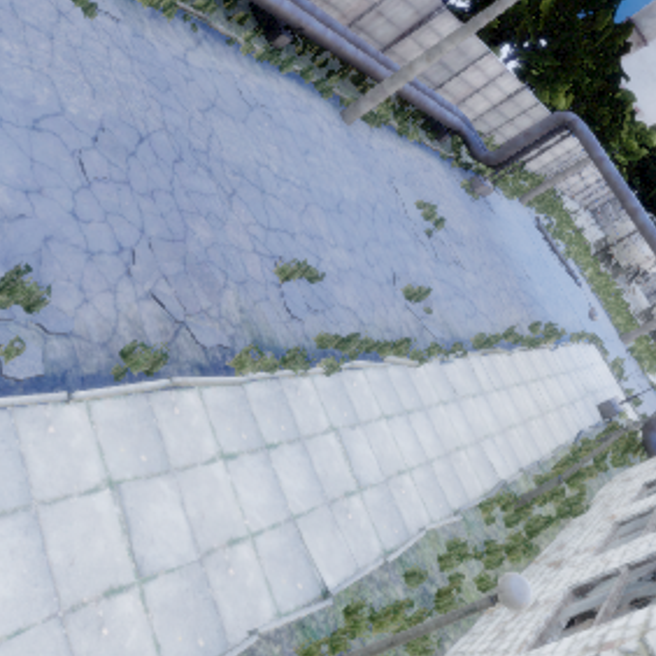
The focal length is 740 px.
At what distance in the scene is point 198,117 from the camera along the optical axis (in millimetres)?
14326

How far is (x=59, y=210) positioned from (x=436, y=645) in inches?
337

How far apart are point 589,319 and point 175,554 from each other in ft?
109

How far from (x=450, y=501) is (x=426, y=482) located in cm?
77

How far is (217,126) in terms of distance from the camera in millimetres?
14803

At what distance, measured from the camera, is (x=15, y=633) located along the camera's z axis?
7.11 metres

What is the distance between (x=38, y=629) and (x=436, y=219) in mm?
18839

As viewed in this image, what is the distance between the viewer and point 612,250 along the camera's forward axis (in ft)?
178

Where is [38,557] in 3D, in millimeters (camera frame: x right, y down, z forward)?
(-2711, 2042, 7585)

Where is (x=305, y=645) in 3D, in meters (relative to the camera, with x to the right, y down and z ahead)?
(-0.27, 3.72, 10.12)

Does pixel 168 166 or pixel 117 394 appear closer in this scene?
pixel 117 394

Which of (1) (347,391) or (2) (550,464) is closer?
(1) (347,391)

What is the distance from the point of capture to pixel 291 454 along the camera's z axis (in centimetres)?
1170

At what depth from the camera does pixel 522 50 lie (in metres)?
36.3

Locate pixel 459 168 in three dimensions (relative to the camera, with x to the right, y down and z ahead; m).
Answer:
(5.79, -7.11, 31.94)

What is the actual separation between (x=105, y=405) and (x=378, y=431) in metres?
6.32

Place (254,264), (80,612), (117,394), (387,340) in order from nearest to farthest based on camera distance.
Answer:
(80,612) < (117,394) < (254,264) < (387,340)

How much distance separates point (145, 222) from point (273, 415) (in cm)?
351

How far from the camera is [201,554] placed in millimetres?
9320

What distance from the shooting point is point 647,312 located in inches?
2155

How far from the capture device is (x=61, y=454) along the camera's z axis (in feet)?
27.1

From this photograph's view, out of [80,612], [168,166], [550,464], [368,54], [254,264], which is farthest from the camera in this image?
[368,54]

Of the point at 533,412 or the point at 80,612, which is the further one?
the point at 533,412
